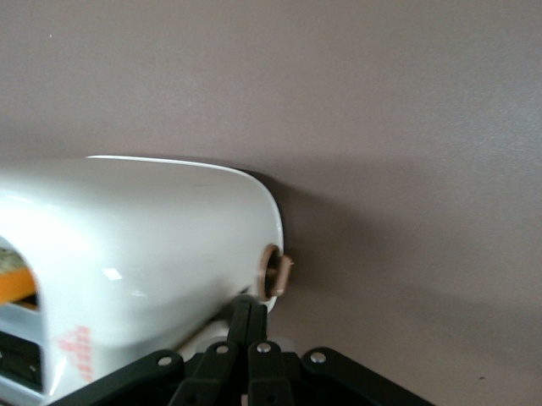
which one is more distant the point at <276, 381> or the point at <279, 166>
=> point at <279, 166>
Along the viewing direction, how far away is the point at <152, 234>? (in centimetres) Leave out the unit.
=> 13.6
Estimate depth: the point at <264, 161>. (in centimetres) Leave out the unit.
=> 25.8
